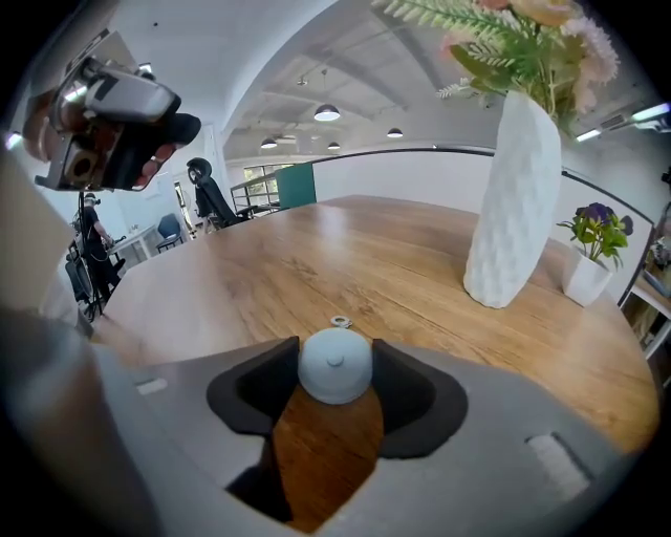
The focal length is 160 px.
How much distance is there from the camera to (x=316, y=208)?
57.0 centimetres

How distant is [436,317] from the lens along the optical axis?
0.416 feet

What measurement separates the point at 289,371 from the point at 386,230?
30.8cm

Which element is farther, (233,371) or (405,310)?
(405,310)

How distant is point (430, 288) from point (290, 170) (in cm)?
136.5

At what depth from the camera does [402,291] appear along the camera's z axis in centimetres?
16.2

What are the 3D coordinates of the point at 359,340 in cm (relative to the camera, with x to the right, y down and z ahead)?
(1.6, 5.2, 10.0)

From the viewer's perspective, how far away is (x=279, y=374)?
71 mm

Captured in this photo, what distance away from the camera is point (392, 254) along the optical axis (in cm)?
23.2

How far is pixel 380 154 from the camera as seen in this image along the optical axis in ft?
2.12

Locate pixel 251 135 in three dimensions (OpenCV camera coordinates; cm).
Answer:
(-294.5, -445.3, 427.0)

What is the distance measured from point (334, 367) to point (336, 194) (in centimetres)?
98.9

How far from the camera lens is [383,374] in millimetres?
76

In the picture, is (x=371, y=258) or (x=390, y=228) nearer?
(x=371, y=258)

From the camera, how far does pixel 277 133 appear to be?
455.4cm

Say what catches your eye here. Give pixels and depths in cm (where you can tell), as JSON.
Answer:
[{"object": "small metal ring", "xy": [341, 322]}, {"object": "tape measure", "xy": [336, 366], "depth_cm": 8.7}]

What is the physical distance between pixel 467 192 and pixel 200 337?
2.601ft

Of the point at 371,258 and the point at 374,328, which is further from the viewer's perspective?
the point at 371,258
